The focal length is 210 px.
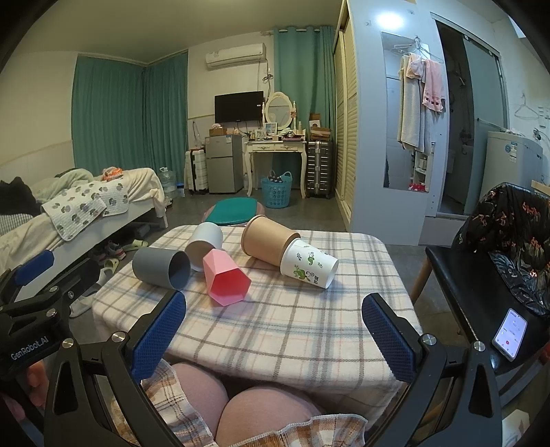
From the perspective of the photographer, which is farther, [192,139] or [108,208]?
[192,139]

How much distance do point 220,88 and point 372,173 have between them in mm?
2648

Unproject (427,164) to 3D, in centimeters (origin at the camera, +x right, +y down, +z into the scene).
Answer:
(112.6, -48.8, 120.8)

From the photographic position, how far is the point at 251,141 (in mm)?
2494

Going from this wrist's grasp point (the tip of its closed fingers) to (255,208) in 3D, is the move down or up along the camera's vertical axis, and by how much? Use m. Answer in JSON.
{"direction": "up", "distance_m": 0.132}

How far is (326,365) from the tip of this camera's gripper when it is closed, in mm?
164

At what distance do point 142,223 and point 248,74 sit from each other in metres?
2.475

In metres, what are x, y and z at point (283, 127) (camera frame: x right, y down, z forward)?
(0.121, -1.405, 2.632)

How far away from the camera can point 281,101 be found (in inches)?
98.38

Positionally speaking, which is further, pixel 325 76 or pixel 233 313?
pixel 325 76

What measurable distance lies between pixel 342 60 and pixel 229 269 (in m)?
2.418

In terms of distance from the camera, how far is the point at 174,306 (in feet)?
0.310

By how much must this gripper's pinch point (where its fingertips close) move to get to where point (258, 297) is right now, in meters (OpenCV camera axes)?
(-0.028, 0.073, 0.207)

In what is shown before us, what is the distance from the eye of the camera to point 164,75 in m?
2.604

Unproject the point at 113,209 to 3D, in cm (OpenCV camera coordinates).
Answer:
(-114.0, -15.5, 117.7)

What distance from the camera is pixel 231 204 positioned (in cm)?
93.5

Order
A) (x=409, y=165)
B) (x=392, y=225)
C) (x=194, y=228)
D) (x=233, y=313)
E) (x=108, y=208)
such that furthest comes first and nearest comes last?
1. (x=392, y=225)
2. (x=409, y=165)
3. (x=108, y=208)
4. (x=194, y=228)
5. (x=233, y=313)

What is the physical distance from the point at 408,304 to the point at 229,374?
0.296 m

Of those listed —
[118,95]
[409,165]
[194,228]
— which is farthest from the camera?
[118,95]

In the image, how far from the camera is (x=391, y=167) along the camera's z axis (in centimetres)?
129.7

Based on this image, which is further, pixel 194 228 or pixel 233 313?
pixel 194 228

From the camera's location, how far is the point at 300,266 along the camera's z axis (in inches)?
13.37

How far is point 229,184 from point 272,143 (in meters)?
0.845

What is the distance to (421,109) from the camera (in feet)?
3.256

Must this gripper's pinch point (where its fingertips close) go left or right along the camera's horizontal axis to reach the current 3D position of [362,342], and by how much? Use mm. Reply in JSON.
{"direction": "right", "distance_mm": 117}

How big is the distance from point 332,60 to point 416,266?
274.8 centimetres

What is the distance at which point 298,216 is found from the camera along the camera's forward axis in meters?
2.098
